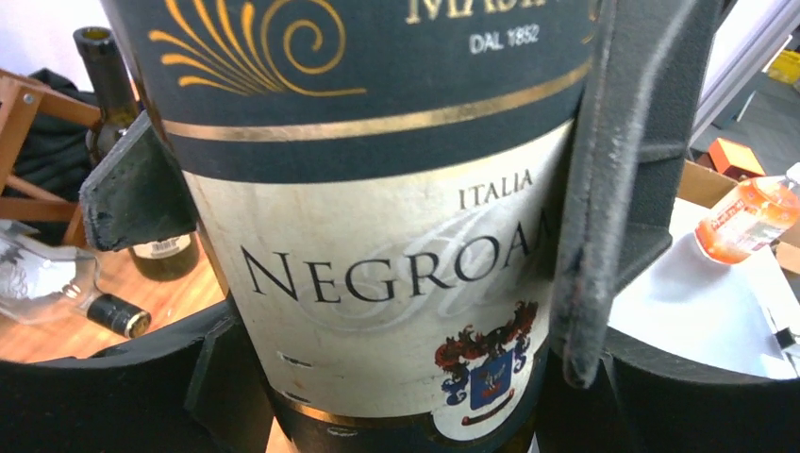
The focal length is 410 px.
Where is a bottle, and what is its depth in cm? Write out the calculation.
Pixel: (757, 211)
Endpoints: (735, 188), (776, 238)
Size in the image = sqrt((776 - 735)^2 + (238 - 188)^2) = 65 px
Real size: about 10.5 cm
Depth = focal length * real size / size in the image = 410 * 10.5 / 65 = 66.2 cm
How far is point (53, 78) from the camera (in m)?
0.550
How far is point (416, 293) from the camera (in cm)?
6.0
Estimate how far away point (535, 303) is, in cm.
7.4
